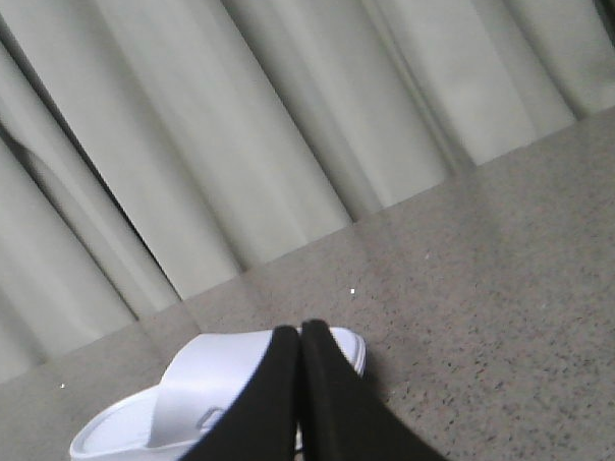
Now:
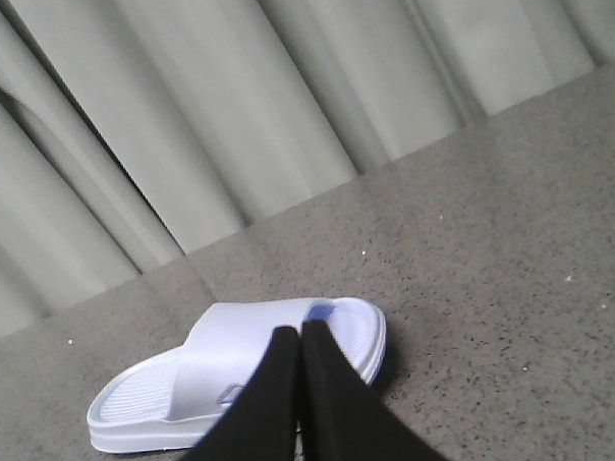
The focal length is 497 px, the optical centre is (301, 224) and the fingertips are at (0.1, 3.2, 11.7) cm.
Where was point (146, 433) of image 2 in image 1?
out of view
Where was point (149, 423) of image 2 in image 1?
[130, 452]
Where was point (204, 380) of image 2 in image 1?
[184, 404]
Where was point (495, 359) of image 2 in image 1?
[470, 381]
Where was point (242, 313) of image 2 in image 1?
[227, 342]
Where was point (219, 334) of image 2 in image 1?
[203, 362]
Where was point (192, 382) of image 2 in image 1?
[173, 407]
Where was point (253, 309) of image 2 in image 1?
[237, 339]
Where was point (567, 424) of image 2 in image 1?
[535, 437]
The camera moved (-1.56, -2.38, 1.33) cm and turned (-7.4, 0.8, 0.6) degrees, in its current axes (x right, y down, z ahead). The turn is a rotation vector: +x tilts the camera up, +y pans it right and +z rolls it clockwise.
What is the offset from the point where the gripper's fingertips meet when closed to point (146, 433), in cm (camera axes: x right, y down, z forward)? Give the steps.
Same point in image 1: out of view, so can't triangulate
Depth ≈ 33.5 cm
Right of the camera ≈ -10.3 cm
Down from the camera ≈ 13.9 cm
Offset = (right, down, depth) − fingertips = (-10.3, 13.9, 33.5) − (0.1, 3.2, 11.7) = (-10.4, 10.7, 21.8) cm
Would closing now pinch that exact spot? no
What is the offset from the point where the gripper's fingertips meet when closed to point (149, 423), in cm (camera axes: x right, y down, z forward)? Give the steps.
Same point in image 1: (130, 452)
Lens distortion: small
With the camera's turn undone = (130, 452) rotated by (7.4, -0.8, -0.6) degrees = (133, 381)
Disparity in y = 381 − 423 = -42 px
Pixels from centre = 381 − 224 = 157 px
Depth = (focal length × move down − pixels from centre × move ahead) / disparity = (497 × (-2.38) − 157 × 1.33) / (-42) = (-1182.86 − 208.81) / (-42) = -1391.67 / (-42) = 33.1 cm
Right of the camera ≈ -10.0 cm
Down from the camera ≈ 13.1 cm
Offset = (right, down, depth) − fingertips = (-10.0, 13.1, 33.1) − (0.1, 3.2, 11.7) = (-10.1, 9.9, 21.4) cm
Would closing now pinch that exact spot? no
